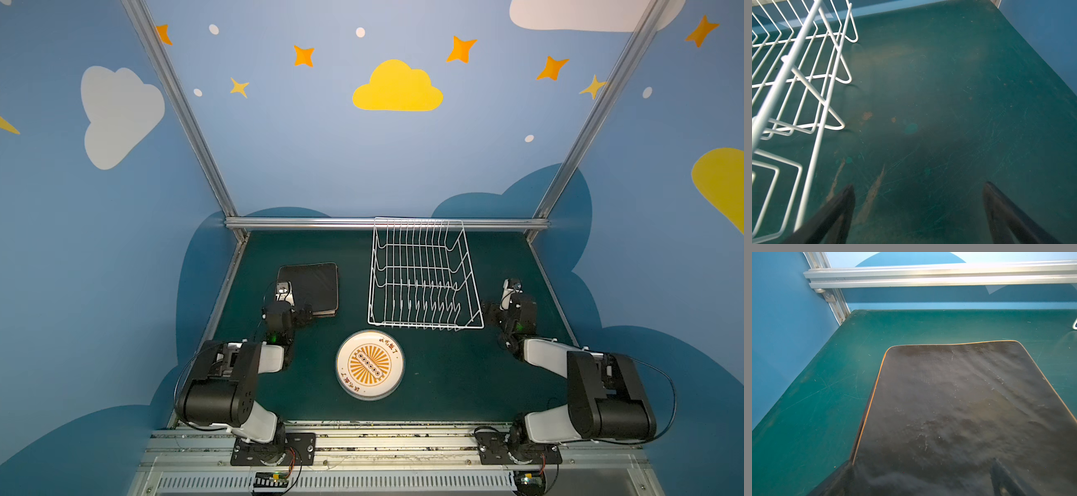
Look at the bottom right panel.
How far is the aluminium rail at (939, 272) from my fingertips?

0.34 m.

